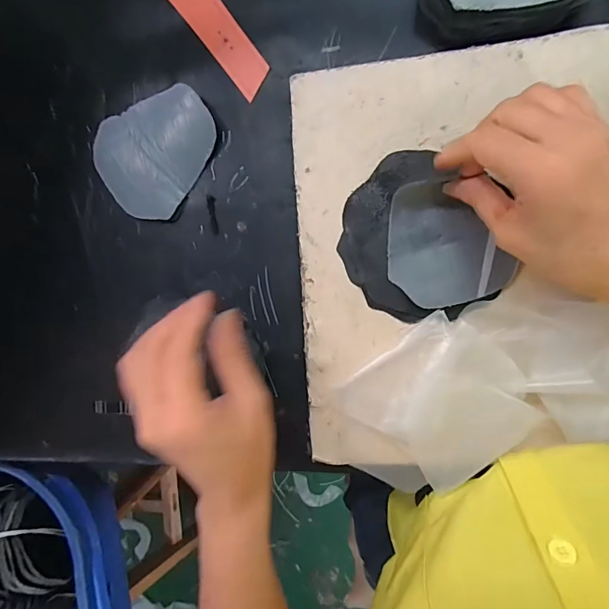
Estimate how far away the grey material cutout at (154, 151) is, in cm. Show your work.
Endpoints: (102, 182), (215, 122)
Actual span ~ 10.8 cm
Span in pixels = sqrt((215 - 102)**2 + (182 - 122)**2) = 128 px
Focal length ~ 410 px
Depth = focal length * actual span / span in pixels = 410 * 10.8 / 128 = 34.6 cm
